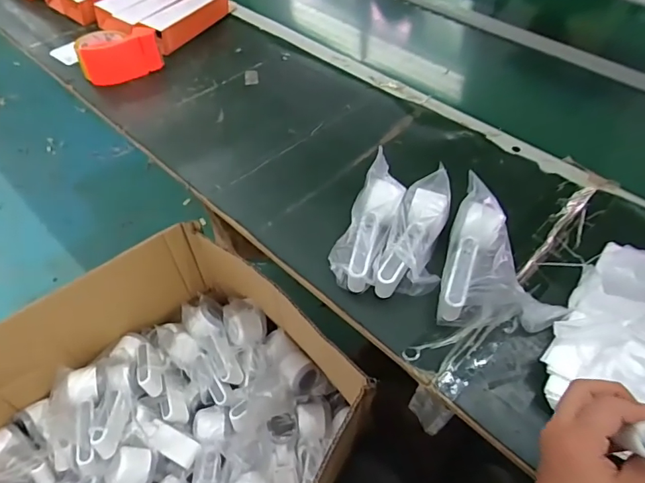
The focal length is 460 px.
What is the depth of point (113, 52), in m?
0.854
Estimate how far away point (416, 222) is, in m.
0.555
